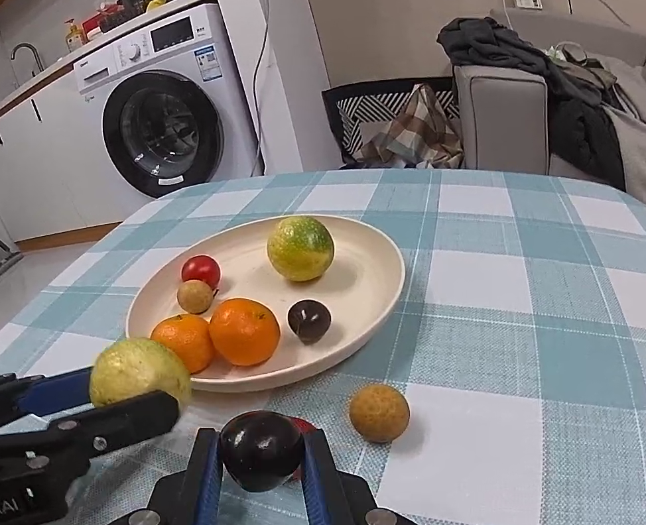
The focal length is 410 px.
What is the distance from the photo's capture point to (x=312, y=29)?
1490 millimetres

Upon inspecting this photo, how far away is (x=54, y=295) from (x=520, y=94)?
944 mm

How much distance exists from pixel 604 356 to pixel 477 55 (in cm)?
93.4

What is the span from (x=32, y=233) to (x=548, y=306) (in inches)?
99.79

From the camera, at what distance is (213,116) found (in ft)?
3.972

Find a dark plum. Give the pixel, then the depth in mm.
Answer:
(264, 450), 100 mm

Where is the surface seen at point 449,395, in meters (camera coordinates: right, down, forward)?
(0.068, 0.066, 0.198)

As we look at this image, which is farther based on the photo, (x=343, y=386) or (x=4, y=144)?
(x=4, y=144)

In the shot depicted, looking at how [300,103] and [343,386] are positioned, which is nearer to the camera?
[343,386]

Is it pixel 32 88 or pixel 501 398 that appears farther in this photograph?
pixel 32 88

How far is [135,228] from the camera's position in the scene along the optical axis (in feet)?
1.660

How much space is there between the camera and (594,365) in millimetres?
195

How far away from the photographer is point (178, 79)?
1153 millimetres

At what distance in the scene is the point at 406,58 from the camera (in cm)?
153.0

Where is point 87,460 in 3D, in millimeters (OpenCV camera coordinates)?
(-82, 67, 112)

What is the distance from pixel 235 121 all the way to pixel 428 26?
0.902 meters

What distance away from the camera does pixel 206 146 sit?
1258 mm

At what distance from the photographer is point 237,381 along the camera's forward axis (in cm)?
19.3
